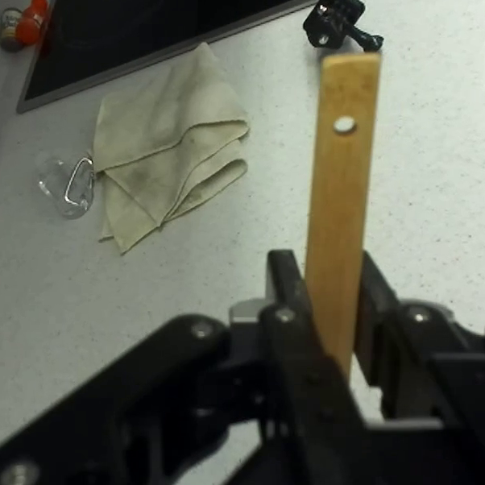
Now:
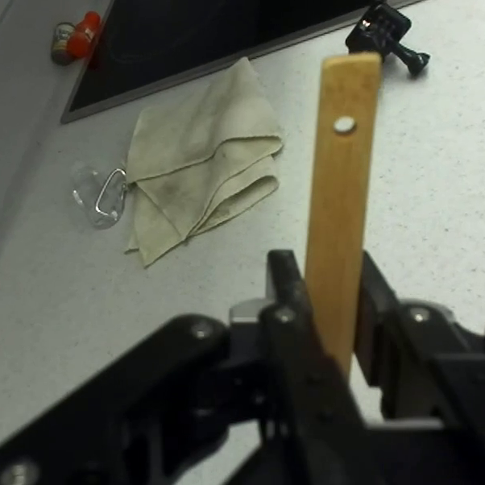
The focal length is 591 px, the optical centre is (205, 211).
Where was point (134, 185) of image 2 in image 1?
[103, 174]
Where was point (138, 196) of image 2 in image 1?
[107, 184]
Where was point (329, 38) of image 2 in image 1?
[285, 21]
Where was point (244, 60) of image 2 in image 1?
[203, 45]
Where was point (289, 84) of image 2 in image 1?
[249, 67]
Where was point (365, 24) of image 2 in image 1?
[322, 9]
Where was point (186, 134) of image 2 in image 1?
[151, 121]
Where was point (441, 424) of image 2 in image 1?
on the gripper
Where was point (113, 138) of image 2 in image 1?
[75, 126]
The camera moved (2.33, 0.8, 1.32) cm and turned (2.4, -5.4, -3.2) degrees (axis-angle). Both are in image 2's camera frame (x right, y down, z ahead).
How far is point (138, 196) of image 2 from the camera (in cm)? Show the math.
Match in image 1: (107, 184)
Lens distortion: small
Corrected for the turn = (107, 184) rotated by (-2.4, 5.4, 3.2) degrees = (165, 205)
Disparity in x = 165 - 138 = 27 px
Pixels from centre = 165 - 205 = -40 px
Depth = (focal length × move right - pixels from centre × move ahead) / disparity = (591 × 2.33 - (-40) × 1.32) / 27 = (1377.03 - (-52.8)) / 27 = 1429.83 / 27 = 53.0 cm
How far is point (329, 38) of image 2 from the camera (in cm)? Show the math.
Match in image 1: (285, 21)
Lens distortion: small
Corrected for the turn = (285, 21) rotated by (-2.4, 5.4, 3.2) degrees = (351, 51)
Disparity in x = 351 - 329 = 22 px
Pixels from centre = 351 - 205 = 146 px
Depth = (focal length × move right - pixels from centre × move ahead) / disparity = (591 × 2.33 - 146 × 1.32) / 22 = (1377.03 - 192.72) / 22 = 1184.31 / 22 = 53.8 cm
